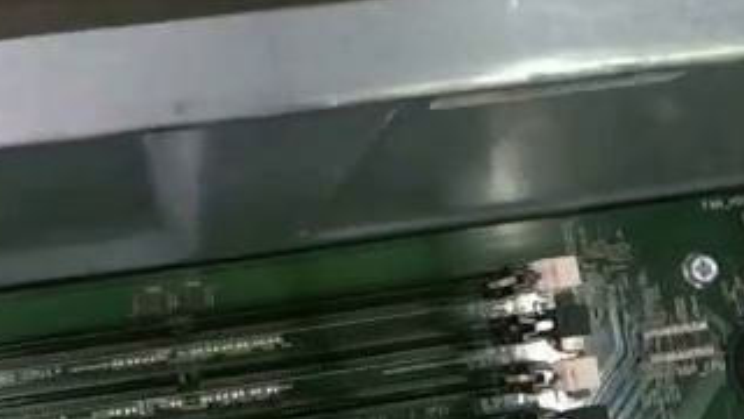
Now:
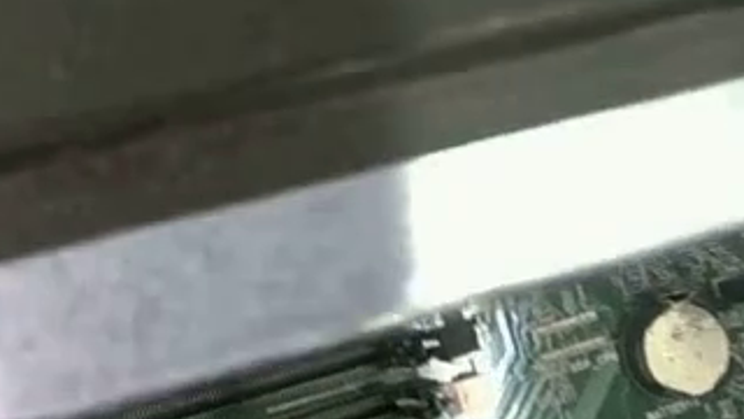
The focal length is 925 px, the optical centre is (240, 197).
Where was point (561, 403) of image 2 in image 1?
[665, 403]
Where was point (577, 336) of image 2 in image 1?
[687, 342]
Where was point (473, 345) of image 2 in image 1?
[585, 329]
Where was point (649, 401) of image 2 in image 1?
out of view
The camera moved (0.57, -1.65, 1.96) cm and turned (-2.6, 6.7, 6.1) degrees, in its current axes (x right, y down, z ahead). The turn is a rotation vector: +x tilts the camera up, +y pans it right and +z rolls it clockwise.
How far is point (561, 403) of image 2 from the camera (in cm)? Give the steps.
In image 1: (665, 403)
Lens distortion: small
Without the rotation = (665, 403) rotated by (2.6, -6.7, -6.1) degrees = (554, 313)
Parallax in y = 313 − 403 = -90 px
Pixels from centre = 313 − 197 = 116 px
Depth = (focal length × move down − pixels from centre × move ahead) / parallax = (925 × (-1.65) − 116 × 1.96) / (-90) = (-1526.25 − 227.36) / (-90) = -1753.61 / (-90) = 19.5 cm
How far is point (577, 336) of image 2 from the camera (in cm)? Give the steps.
In image 1: (687, 342)
Lens distortion: small
Without the rotation = (687, 342) rotated by (2.6, -6.7, -6.1) degrees = (568, 253)
Parallax in y = 253 − 336 = -83 px
Pixels from centre = 253 − 197 = 56 px
Depth = (focal length × move down − pixels from centre × move ahead) / parallax = (925 × (-1.65) − 56 × 1.96) / (-83) = (-1526.25 − 109.76) / (-83) = -1636.01 / (-83) = 19.7 cm
